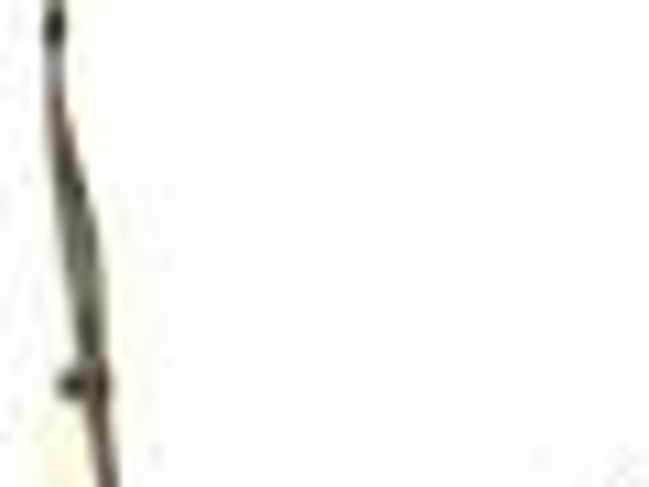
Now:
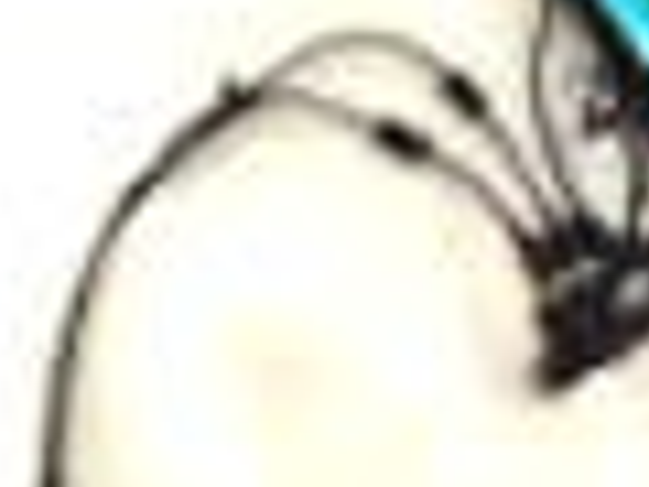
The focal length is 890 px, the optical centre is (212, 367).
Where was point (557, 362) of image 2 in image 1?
out of view
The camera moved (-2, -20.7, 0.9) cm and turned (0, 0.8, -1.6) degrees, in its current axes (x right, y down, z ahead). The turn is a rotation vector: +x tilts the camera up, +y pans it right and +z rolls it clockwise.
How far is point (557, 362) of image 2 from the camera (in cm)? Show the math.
Match in image 1: out of view, so can't triangulate
Depth by eye ≈ 31.9 cm
